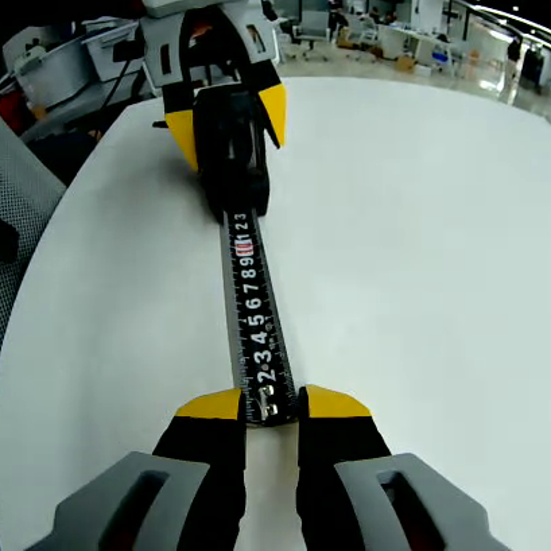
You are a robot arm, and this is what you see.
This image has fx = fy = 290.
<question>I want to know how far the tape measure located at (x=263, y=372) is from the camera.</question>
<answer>About 0.123 meters</answer>
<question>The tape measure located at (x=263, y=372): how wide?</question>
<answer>About 0.027 meters</answer>
